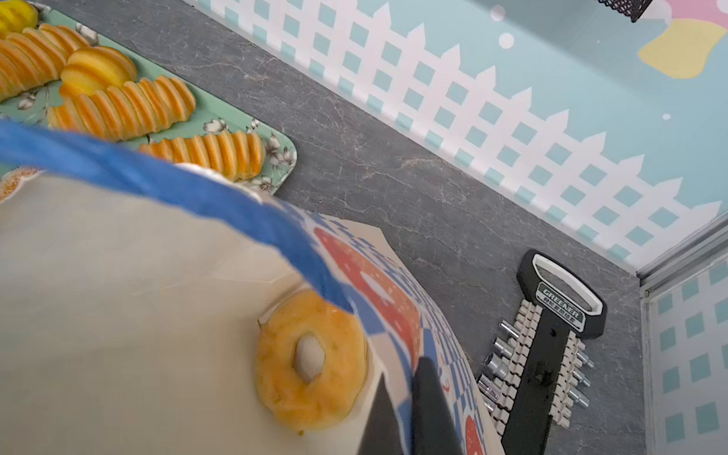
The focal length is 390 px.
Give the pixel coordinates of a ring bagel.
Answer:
[312,358]

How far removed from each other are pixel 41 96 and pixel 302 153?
310 millimetres

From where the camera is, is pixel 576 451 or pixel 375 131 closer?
pixel 576 451

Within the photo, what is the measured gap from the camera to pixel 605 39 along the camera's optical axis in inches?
16.85

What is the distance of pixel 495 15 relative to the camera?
0.472 m

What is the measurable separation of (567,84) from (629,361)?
0.358m

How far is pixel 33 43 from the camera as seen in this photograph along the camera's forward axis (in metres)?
0.492

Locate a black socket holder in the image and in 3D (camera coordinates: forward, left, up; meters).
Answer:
(544, 361), at (0.464, -0.214, -0.146)

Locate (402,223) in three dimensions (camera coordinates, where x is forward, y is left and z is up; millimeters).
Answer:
(538, -55, 8)

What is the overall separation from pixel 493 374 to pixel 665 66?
404 mm

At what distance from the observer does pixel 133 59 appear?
553mm

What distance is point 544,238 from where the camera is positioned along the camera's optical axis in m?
0.585

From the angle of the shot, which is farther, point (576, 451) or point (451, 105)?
point (451, 105)

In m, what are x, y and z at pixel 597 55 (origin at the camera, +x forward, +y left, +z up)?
(0.444, -0.299, 0.206)

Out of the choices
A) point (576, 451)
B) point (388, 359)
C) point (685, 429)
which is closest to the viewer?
point (388, 359)

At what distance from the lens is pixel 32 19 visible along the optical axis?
0.539m

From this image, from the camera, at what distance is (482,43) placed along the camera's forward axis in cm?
50.5

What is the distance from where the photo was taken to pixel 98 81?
491mm

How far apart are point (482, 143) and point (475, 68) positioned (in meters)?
0.122
